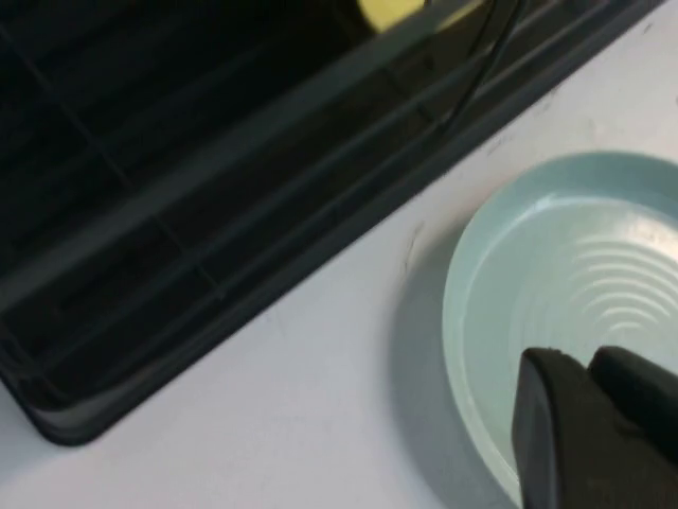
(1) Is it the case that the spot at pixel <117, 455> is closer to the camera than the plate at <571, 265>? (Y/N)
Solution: Y.
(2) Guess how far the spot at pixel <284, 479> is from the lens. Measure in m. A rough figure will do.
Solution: 0.30 meters.
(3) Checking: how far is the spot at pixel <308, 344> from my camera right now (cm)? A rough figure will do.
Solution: 33 centimeters.
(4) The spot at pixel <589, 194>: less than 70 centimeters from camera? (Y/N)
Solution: Y.
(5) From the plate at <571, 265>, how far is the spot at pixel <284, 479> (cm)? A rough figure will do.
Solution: 19 centimeters.
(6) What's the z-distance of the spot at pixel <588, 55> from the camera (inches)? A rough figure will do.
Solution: 17 inches.
